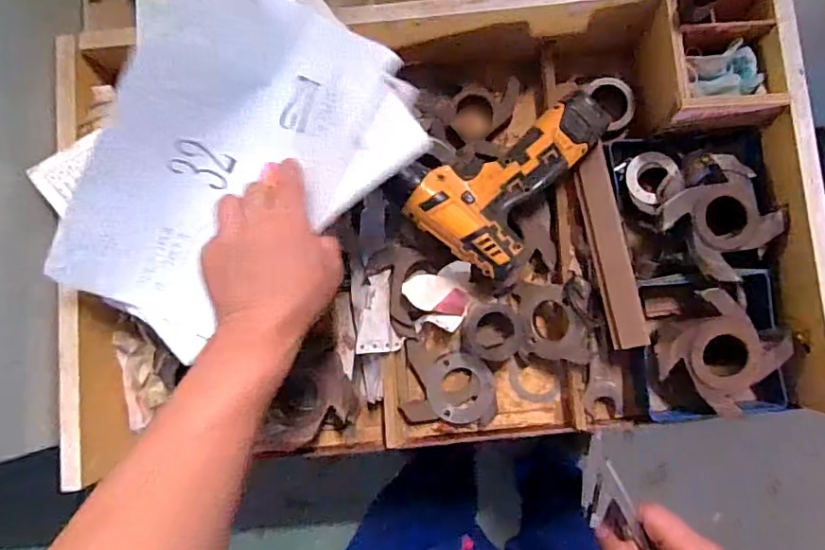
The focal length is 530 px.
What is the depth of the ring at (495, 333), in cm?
54.0
